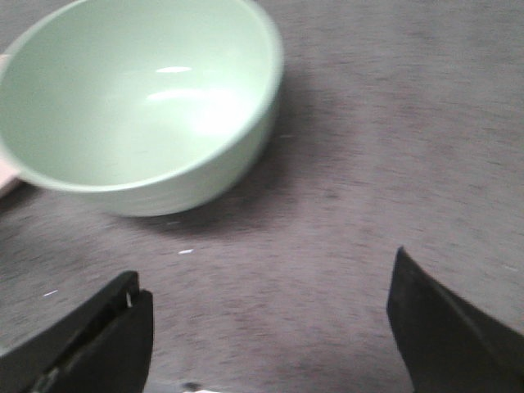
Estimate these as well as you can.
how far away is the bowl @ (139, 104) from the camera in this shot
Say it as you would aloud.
thirty-five centimetres
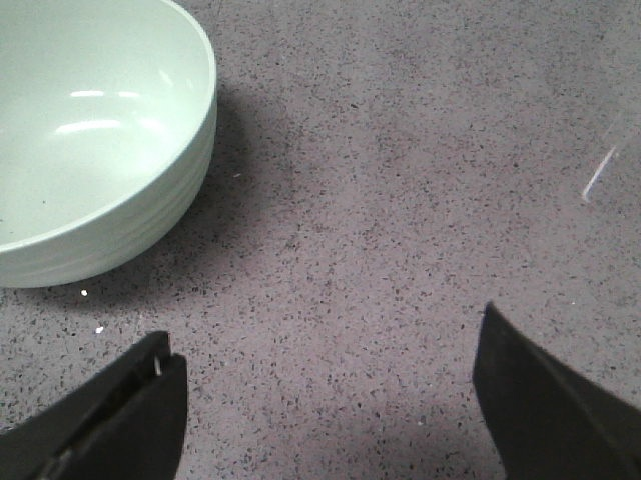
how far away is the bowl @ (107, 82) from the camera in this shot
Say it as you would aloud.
thirty-four centimetres
